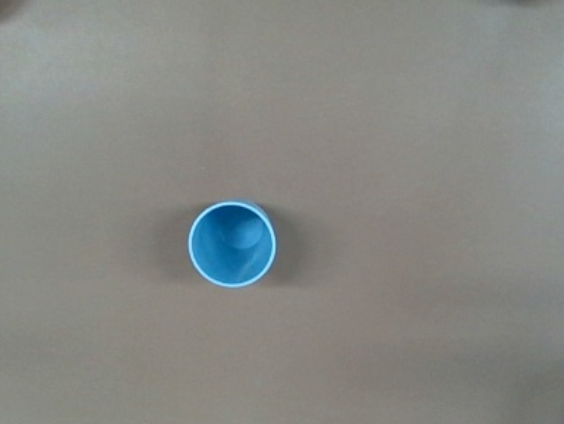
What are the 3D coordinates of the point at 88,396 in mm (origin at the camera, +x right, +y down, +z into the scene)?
(-226, 216, 644)

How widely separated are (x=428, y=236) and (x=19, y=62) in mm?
467

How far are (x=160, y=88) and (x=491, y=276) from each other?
0.407 m

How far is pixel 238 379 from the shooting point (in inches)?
25.18

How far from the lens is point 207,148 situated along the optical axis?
1.978ft

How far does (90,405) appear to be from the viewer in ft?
2.119

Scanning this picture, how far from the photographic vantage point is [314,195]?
23.99 inches

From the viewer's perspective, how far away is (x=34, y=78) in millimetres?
594

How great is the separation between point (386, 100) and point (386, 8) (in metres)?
0.090

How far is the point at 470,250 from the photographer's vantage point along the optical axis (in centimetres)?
61.6

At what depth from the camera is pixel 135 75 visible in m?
0.593

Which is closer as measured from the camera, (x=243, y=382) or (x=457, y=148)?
(x=457, y=148)

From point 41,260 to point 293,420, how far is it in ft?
1.113

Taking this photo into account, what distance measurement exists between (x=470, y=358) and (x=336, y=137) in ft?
0.957

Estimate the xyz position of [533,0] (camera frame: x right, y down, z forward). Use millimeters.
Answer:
(251, -209, 580)

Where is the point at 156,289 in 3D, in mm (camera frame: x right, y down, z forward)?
(-141, 87, 626)

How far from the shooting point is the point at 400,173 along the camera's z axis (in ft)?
1.985

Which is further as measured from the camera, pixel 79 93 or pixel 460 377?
pixel 460 377

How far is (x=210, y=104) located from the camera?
59.6 centimetres

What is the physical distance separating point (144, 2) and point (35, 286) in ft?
1.076
